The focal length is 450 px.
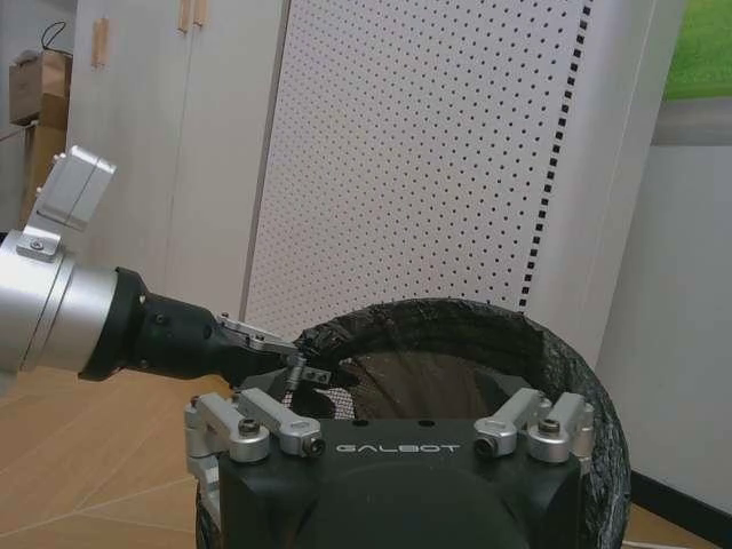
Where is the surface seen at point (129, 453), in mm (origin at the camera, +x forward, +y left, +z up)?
(751, 390, -297)

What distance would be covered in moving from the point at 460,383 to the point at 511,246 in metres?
0.23

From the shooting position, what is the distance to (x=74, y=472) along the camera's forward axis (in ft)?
2.24

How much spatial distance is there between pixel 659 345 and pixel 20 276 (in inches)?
38.19

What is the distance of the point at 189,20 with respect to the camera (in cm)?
112.0

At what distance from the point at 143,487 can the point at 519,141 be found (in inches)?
28.25

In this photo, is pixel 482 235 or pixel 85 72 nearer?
pixel 482 235

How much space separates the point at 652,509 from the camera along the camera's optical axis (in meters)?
0.84

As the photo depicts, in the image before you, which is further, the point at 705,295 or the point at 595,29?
the point at 705,295

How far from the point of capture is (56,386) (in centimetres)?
93.6

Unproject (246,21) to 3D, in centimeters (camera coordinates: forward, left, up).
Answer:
(94.3, 24.2, 54.7)

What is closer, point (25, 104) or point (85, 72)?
point (85, 72)

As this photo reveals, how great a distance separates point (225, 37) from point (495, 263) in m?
0.85

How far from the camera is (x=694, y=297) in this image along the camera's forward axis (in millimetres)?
803

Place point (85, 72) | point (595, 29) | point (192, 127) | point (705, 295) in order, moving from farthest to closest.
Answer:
point (85, 72) → point (192, 127) → point (705, 295) → point (595, 29)

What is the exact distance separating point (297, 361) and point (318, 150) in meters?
0.50

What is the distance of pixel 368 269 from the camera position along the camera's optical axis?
65.2cm

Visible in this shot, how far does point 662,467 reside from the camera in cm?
83.5

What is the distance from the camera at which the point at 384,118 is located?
0.64 m

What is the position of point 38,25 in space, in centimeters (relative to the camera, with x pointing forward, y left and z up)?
(207.6, 150.5, 118.3)

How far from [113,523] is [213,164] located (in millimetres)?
736

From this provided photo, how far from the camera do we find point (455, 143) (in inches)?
21.95

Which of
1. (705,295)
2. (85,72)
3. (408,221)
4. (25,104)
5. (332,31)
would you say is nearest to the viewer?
(408,221)
